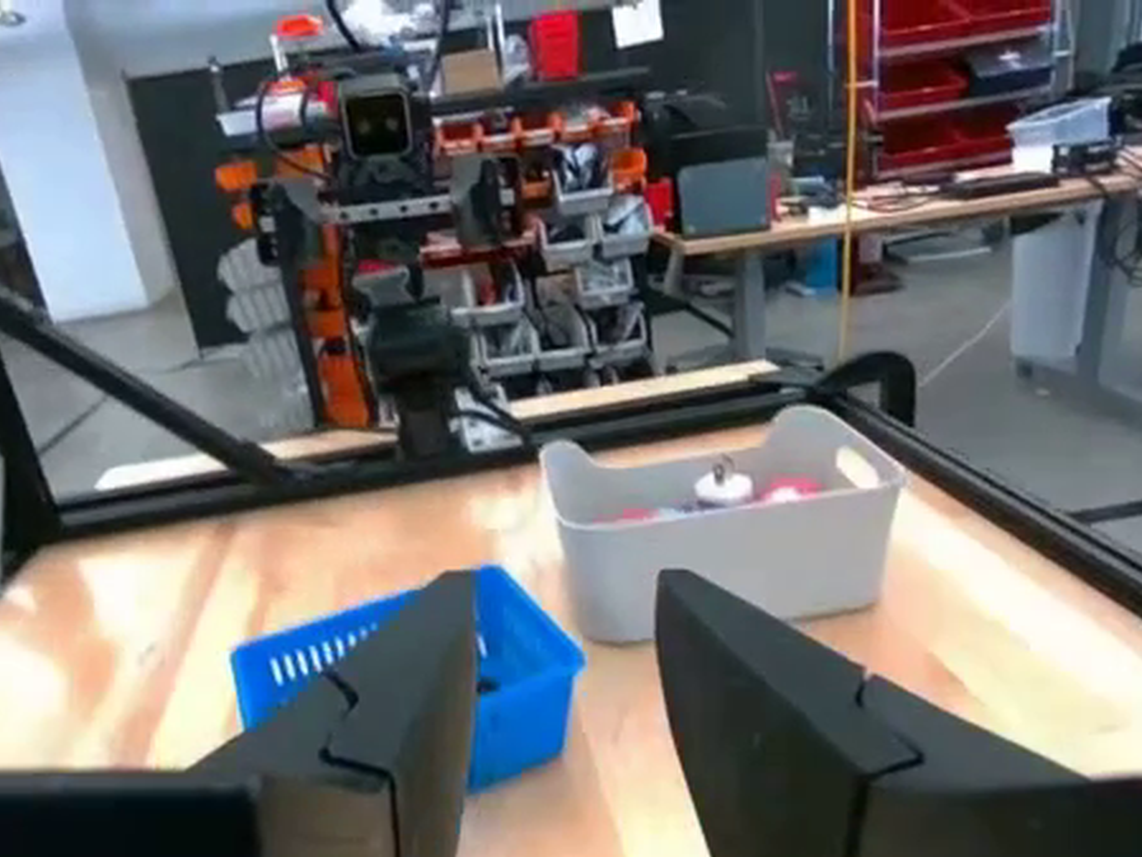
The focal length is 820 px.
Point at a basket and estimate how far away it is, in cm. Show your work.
Pixel: (794, 555)
Opposite edges: (564, 548), (896, 498)
Size in pixels = sqrt((896 - 564)^2 + (548 - 498)^2) = 336 px
True size: about 18.1 cm
Distance = focal length * true size / size in pixels = 820 * 18.1 / 336 = 44.2 cm
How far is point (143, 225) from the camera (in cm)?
544.8
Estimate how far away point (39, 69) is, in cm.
503.7
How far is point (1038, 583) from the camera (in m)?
0.469
